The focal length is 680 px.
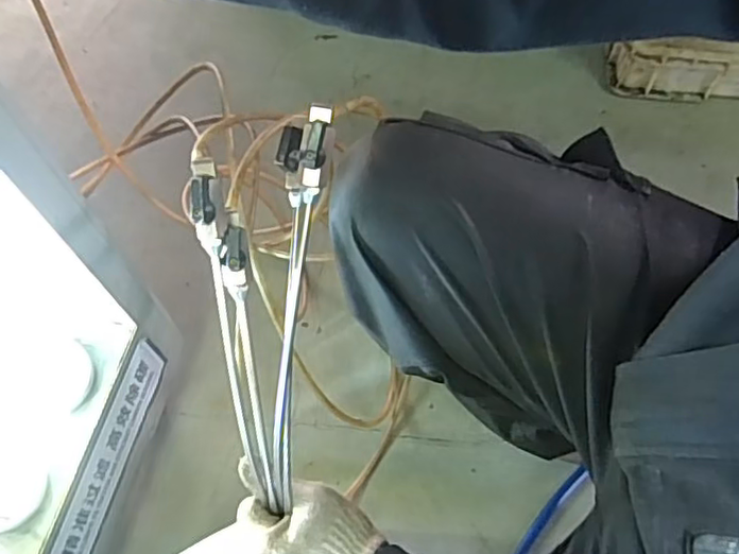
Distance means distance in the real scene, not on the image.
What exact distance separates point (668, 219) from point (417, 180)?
198 millimetres

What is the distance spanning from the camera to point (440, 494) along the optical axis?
871mm

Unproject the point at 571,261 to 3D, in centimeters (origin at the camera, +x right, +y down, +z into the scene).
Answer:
(14.3, -1.1, 48.1)

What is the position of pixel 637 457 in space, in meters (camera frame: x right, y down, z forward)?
(0.165, 0.111, 0.418)

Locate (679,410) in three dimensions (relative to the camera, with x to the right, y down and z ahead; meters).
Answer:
(0.178, 0.077, 0.391)

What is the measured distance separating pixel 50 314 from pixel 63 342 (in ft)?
0.106

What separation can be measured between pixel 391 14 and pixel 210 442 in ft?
2.548

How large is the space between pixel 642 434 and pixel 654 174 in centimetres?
78.1

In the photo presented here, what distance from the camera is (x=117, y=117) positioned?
0.993m

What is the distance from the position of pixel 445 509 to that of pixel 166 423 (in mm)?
382

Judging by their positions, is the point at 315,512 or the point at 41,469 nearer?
the point at 315,512

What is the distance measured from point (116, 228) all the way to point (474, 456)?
625mm

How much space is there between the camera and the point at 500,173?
498mm

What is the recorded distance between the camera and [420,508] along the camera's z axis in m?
0.860

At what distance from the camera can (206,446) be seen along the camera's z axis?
0.909 m

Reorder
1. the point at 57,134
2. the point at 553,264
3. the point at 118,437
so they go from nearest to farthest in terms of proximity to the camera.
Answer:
the point at 553,264 < the point at 118,437 < the point at 57,134

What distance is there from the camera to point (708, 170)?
3.544 ft

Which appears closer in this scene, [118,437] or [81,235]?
[81,235]

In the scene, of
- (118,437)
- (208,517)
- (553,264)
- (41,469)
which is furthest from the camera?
(208,517)

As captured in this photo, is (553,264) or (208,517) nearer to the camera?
(553,264)

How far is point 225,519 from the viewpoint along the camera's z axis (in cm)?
88.8

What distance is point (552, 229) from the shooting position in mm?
486

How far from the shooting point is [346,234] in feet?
1.692
